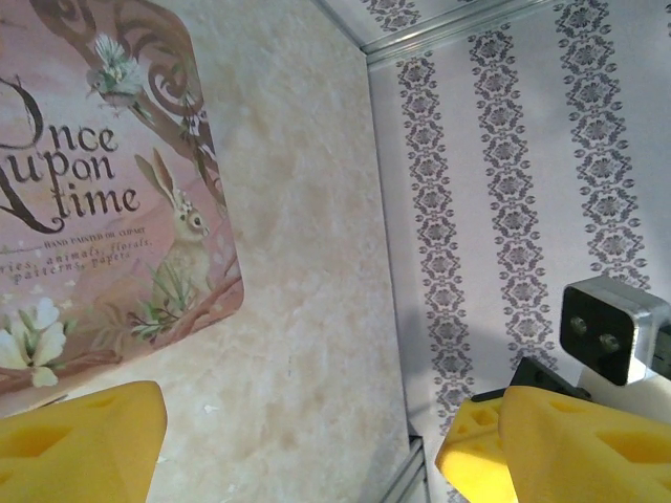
The spot at pixel <653, 133> appears at a camera distance of 60 cm.
The spot at pixel <252, 487> is at a depth of 36 cm.
Weighing the spot at pixel <377, 312> against the spot at pixel <210, 216> for camera distance, the nearer is the spot at pixel <210, 216>.
The range from the camera to the spot at pixel <125, 19> is 20 cm.
The estimated distance from the spot at pixel <252, 487> to the spot at pixel <377, 312> is 34 cm.
The spot at pixel <46, 380> has a depth from the camera of 15 cm.
Along the camera's viewing axis, the spot at pixel <355, 480> is 53 cm out.
